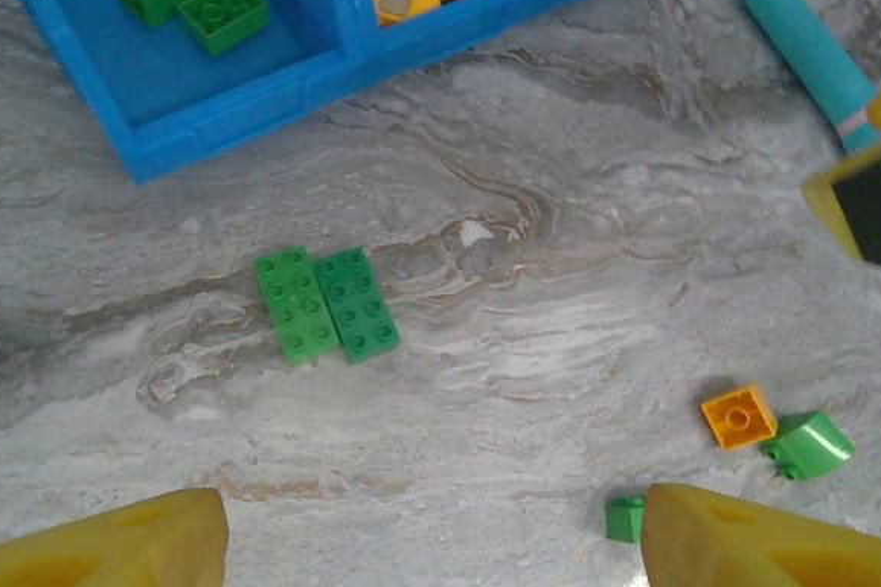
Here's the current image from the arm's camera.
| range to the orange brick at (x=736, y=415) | 37.7 centimetres |
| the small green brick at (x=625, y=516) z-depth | 33.6 centimetres |
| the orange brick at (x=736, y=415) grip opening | 3.8 centimetres |
